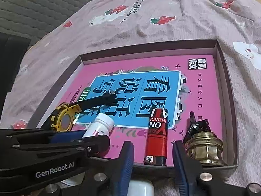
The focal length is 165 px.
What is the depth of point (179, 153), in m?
0.103
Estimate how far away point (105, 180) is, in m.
0.074
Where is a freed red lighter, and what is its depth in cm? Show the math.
Position in the image: (157, 138)
Endpoints: (147, 135), (167, 138)
Apparent size = √((167 - 147)² + (138 - 135)²) = 20 px
Real size ≈ 2.3 cm
Distance from the camera = focal length × real size / apparent size = 165 × 2.3 / 20 = 19.0 cm
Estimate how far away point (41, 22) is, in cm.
64.0
